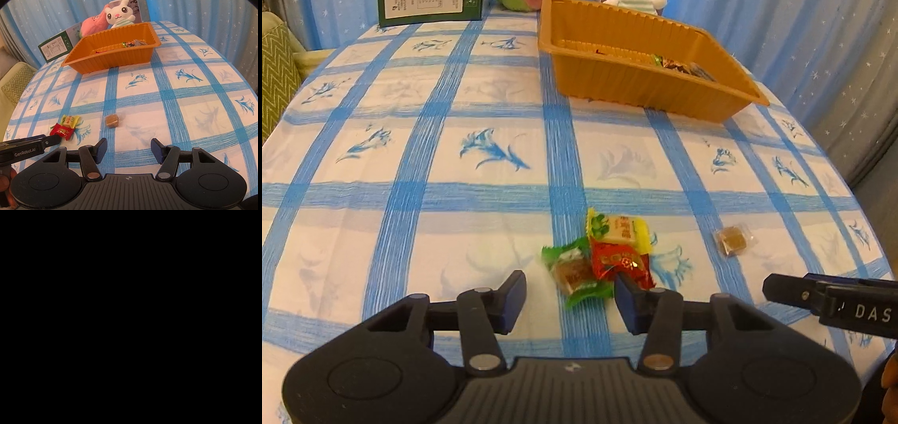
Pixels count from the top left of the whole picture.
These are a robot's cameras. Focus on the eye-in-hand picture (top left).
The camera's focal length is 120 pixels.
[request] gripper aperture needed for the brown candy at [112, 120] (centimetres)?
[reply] ~2.5 cm
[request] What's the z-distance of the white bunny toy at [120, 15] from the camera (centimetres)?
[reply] ~38.9 cm
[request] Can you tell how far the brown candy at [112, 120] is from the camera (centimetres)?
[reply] ~20.7 cm
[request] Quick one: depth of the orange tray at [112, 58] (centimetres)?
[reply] ~28.8 cm
